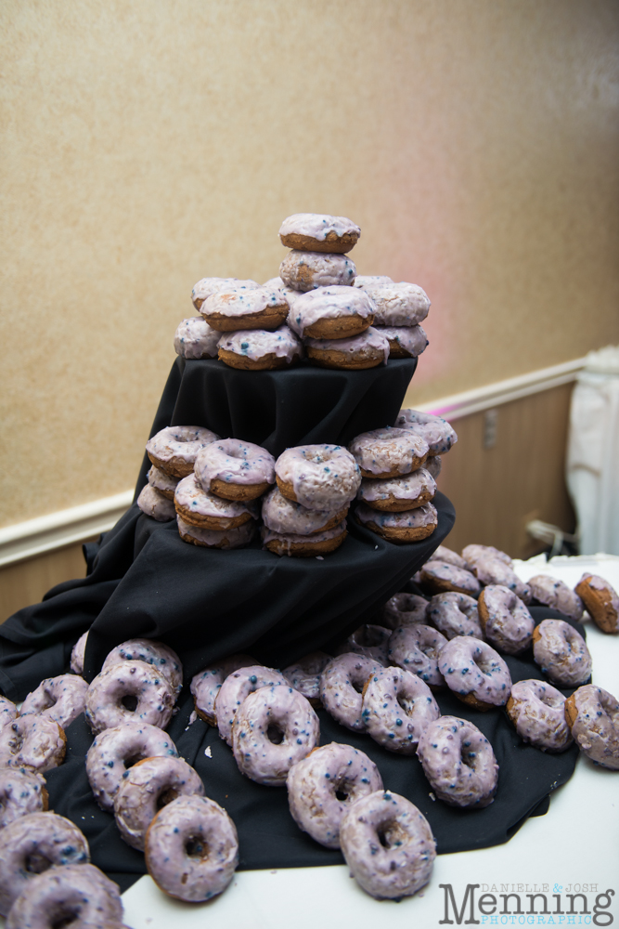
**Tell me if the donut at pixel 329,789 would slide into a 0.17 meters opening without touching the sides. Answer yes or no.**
Yes.

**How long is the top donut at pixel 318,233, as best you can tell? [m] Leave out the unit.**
0.085

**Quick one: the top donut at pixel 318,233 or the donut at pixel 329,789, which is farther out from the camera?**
top donut

